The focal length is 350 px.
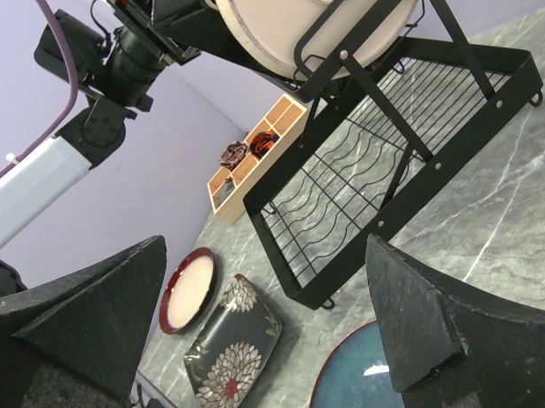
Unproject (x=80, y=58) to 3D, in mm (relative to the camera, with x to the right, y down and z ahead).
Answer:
(-217, -165, 388)

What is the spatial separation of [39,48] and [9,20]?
52.9 centimetres

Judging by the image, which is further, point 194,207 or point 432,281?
point 194,207

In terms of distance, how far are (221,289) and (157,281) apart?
0.591m

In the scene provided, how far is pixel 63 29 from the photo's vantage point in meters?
0.374

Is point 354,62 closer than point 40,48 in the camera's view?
Yes

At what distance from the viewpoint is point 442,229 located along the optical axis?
41.9cm

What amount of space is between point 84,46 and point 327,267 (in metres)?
0.381

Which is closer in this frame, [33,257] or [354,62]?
[354,62]

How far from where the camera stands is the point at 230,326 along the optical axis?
1.972 feet

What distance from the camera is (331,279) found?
0.433m

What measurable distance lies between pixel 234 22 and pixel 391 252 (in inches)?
9.64

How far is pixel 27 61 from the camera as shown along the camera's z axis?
756mm

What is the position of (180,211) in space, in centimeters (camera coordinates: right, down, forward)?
(-25.1, 2.0, 94.5)

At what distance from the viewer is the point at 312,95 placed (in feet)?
1.035

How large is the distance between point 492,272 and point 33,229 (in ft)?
2.732

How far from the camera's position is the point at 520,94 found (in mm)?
389

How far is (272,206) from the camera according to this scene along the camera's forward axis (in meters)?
0.687

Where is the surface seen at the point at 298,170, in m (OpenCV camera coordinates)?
(0.049, -0.065, 0.663)

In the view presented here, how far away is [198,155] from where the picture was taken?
3.260 feet

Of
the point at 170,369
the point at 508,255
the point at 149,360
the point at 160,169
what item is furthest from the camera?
the point at 160,169

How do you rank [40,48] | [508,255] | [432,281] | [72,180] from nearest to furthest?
[432,281] < [508,255] < [40,48] < [72,180]

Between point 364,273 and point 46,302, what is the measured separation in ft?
1.430
